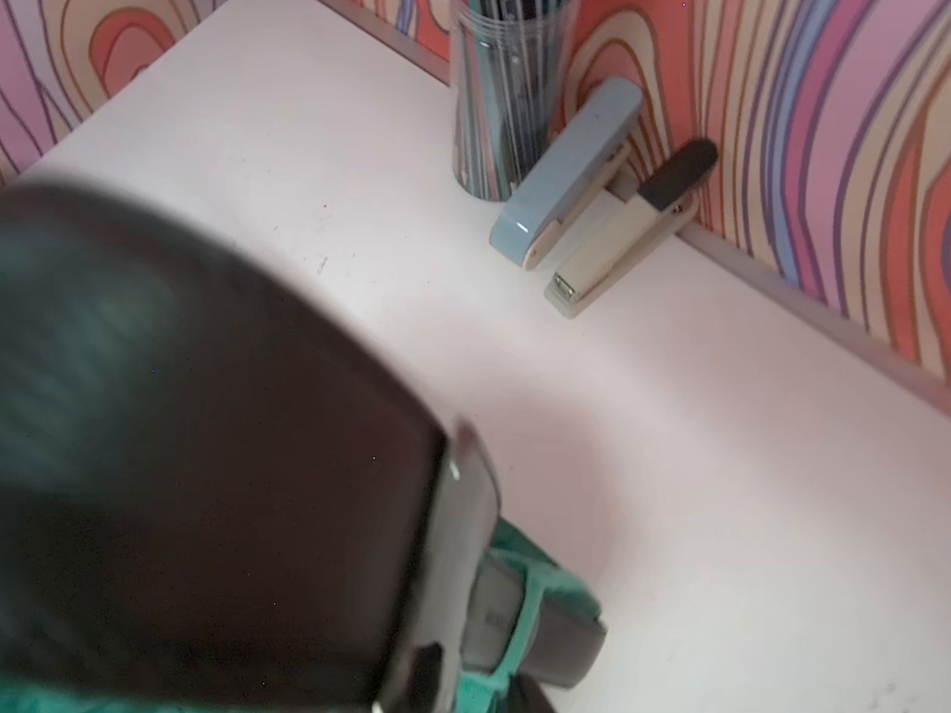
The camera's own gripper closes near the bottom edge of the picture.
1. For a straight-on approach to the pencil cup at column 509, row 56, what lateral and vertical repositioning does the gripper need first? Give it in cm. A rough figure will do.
It needs 6 centimetres right and 13 centimetres up.
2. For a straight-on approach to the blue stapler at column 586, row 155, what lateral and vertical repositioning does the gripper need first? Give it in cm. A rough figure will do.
It needs 12 centimetres right and 8 centimetres up.
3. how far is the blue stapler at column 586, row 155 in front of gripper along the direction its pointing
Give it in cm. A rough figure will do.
38 centimetres from the fingertips.
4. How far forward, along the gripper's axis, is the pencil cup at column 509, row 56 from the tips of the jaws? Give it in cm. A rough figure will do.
About 34 centimetres along the axis.
